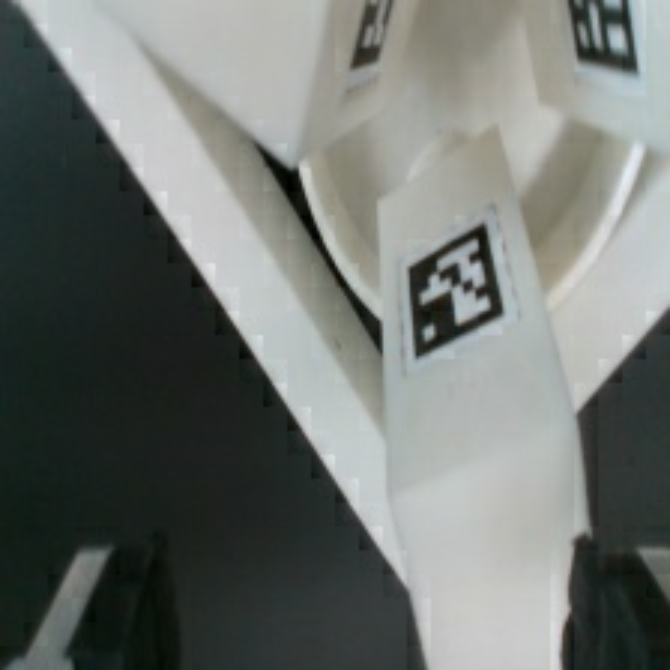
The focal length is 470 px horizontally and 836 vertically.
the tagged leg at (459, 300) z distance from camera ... 11.1cm
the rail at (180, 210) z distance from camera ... 15.0cm
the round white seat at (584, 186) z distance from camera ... 14.6cm
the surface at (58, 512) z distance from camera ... 23.3cm
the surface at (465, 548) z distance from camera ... 9.5cm
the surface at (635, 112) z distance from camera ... 9.1cm
